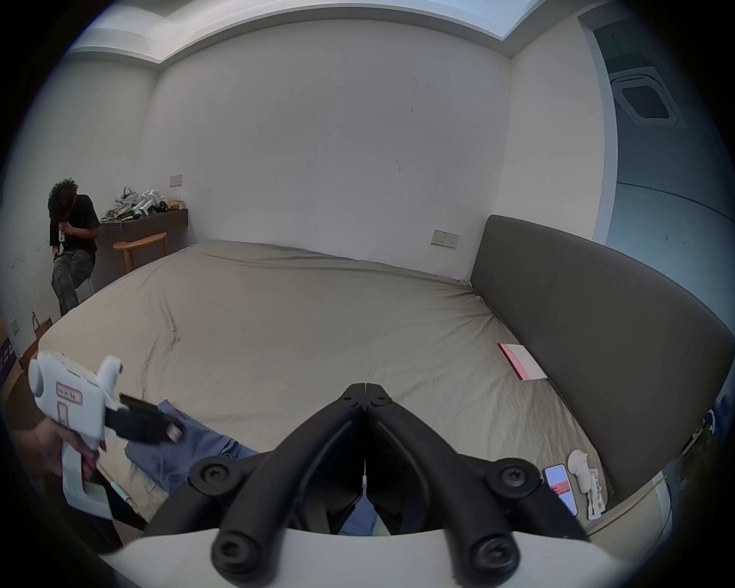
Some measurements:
The estimated depth of the point at x=270, y=418 from the camera is 37.2 centimeters.
The image puts the point at x=361, y=253 at a depth of 141.2 centimeters.
The camera's distance to the point at x=350, y=277 comes out to 113.2 centimeters.
The estimated depth of the point at x=476, y=418 from the camera is 43.9 centimeters.
When the point at x=408, y=296 and the point at x=361, y=182 are compared by distance to the camera, the closer is the point at x=408, y=296.
Seen from the camera, the point at x=281, y=259 lies at a depth of 120.3 centimeters.
The vector from the point at x=476, y=418 to the point at x=281, y=259 has a length of 120.5 centimeters.
